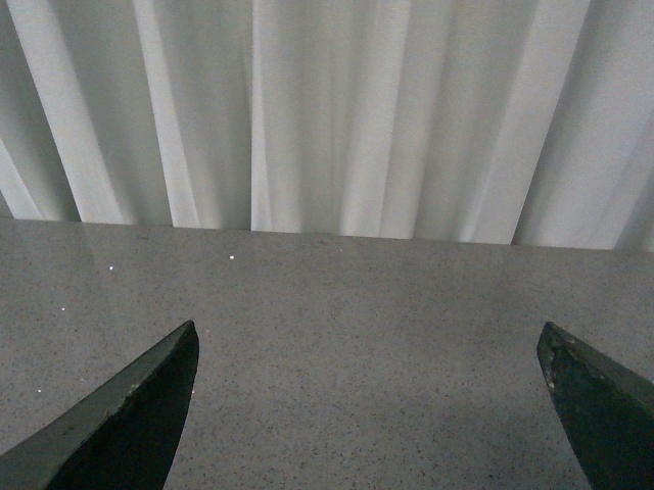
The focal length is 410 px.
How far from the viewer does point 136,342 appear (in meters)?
0.458

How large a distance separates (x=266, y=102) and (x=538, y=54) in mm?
348

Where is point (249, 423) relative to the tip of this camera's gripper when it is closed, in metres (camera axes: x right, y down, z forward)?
(-0.080, 0.138, 0.274)

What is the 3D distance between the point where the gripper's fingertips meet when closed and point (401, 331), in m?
0.402

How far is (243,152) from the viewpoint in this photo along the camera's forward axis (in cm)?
64.4

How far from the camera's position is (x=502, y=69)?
1.730 feet

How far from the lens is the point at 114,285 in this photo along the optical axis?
21.68 inches

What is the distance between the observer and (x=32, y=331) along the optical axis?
0.471 m

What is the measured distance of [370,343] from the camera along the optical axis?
0.469 m

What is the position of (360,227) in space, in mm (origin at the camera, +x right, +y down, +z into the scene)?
(56, -40, 676)

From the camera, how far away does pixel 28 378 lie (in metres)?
0.411

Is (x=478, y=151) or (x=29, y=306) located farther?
(x=478, y=151)

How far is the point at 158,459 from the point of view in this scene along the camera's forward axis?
3.19 inches

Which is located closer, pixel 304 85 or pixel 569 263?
pixel 304 85

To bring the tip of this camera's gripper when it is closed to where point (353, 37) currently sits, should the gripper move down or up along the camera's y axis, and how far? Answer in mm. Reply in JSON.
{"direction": "up", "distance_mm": 300}

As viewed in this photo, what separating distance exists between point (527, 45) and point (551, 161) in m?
0.186

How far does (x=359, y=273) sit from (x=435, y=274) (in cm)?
11.3

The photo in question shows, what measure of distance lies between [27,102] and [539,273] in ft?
2.622

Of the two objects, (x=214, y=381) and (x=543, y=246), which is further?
(x=543, y=246)

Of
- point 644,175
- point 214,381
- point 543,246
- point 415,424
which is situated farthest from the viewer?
point 543,246

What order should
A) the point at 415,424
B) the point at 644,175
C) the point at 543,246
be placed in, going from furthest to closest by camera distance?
the point at 543,246, the point at 644,175, the point at 415,424

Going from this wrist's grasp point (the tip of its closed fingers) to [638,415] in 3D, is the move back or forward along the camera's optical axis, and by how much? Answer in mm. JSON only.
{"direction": "back", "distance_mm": 30}

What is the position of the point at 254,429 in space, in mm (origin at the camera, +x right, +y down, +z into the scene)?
(-65, 163, 370)

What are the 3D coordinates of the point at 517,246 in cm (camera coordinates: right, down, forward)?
(31.7, -0.8, 67.4)

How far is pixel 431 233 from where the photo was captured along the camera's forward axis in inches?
27.11

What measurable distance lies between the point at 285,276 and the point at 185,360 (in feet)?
1.614

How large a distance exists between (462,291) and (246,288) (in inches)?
11.64
